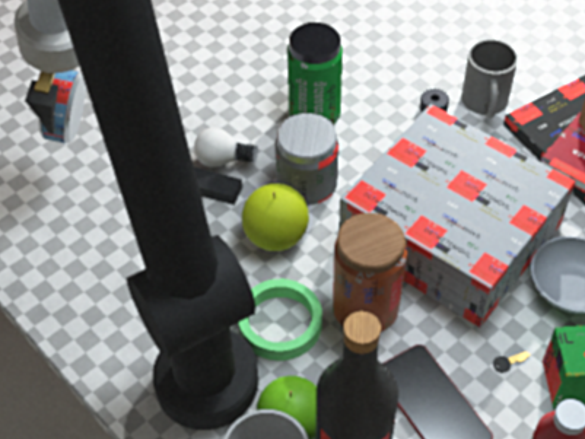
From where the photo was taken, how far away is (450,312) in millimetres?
1162

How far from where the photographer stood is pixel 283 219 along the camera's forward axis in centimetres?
116.5

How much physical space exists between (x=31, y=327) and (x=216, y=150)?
1.045 ft

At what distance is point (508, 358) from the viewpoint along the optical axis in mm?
1121

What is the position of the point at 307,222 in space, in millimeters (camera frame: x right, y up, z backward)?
(18, -4, -1191)

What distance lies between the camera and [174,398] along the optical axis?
1.06 m

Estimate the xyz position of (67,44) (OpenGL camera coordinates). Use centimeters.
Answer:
(-22.7, 17.7, -100.1)

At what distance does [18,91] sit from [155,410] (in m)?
0.55

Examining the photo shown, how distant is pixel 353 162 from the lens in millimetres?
1306

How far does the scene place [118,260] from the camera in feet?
3.99

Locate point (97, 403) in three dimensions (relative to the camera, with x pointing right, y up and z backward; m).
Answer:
(-0.218, -0.205, -1.100)

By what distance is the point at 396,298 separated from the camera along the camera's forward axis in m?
1.10

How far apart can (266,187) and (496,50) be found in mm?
395

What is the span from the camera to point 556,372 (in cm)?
106.2

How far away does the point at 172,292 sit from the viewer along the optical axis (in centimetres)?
91.3
